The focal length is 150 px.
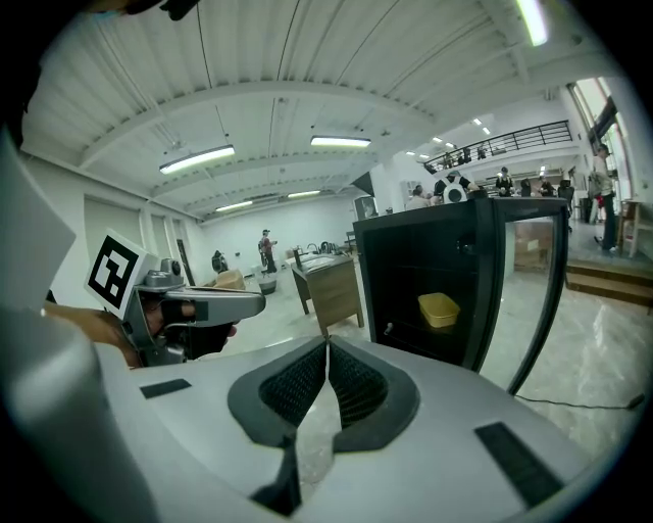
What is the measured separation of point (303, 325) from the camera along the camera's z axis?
1.83 metres

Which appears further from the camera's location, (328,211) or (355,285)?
(328,211)

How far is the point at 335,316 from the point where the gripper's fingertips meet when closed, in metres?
1.33

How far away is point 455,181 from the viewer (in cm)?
166.6

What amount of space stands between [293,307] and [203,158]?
2697 mm

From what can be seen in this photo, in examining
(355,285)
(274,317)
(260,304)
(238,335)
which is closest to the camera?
(260,304)

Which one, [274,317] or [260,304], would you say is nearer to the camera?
[260,304]

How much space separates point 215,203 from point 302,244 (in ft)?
10.33

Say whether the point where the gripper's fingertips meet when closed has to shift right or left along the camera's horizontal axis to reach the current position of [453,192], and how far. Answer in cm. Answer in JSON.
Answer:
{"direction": "right", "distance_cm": 162.7}

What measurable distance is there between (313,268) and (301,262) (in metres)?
0.51

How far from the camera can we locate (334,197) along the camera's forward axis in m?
5.46

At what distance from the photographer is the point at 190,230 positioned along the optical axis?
398.4 cm

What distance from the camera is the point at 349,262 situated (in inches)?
53.39

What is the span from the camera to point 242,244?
16.551ft

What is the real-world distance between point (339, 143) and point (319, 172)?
2.01 metres

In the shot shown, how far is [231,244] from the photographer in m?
4.95

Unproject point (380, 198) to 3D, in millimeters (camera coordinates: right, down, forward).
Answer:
(1598, -1886, 4363)

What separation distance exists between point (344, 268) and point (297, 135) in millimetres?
2659

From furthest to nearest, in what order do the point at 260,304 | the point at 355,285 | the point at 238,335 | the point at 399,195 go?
the point at 399,195
the point at 238,335
the point at 355,285
the point at 260,304

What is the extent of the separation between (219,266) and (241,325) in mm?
3242

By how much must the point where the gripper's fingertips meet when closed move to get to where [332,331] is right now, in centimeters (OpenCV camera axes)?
(5.7, 71.3, 147.4)

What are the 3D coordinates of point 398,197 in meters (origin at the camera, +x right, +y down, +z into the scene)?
(1.842, -1.639, 3.633)

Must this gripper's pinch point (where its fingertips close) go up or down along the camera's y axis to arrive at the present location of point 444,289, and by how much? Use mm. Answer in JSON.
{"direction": "down", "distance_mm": 61}

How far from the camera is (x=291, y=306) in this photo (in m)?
2.43

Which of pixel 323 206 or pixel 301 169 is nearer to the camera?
pixel 301 169

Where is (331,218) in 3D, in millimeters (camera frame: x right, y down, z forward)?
(132, -1552, 5480)

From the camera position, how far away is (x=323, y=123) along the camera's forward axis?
84.01 inches
